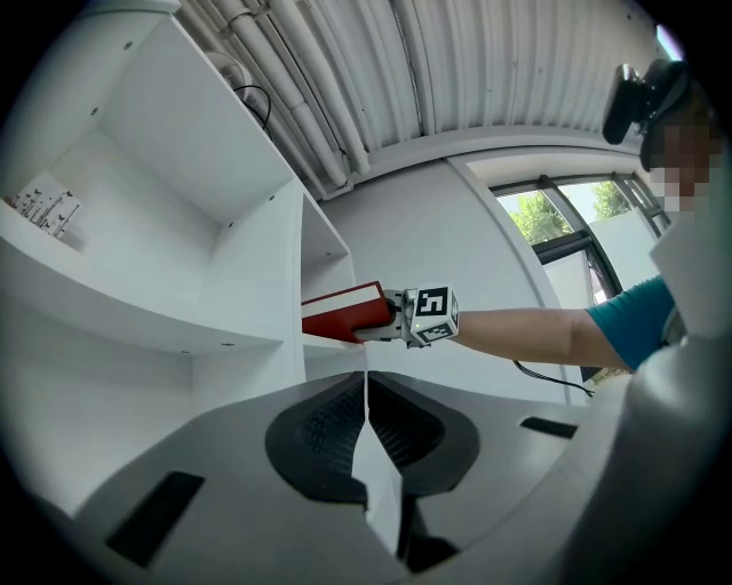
Question: The surface at (405, 167) and the book at (342, 313): distance (inches)?
Answer: About 51.6 inches

Question: The surface at (336, 197) and the surface at (259, 190): distance (inches)?
Answer: About 40.9 inches

Question: The surface at (267, 321) and the surface at (382, 345): distance (inches)?
Answer: About 24.6 inches

Question: The surface at (383, 168) and the surface at (340, 287): distance (inches)?
Answer: About 39.9 inches

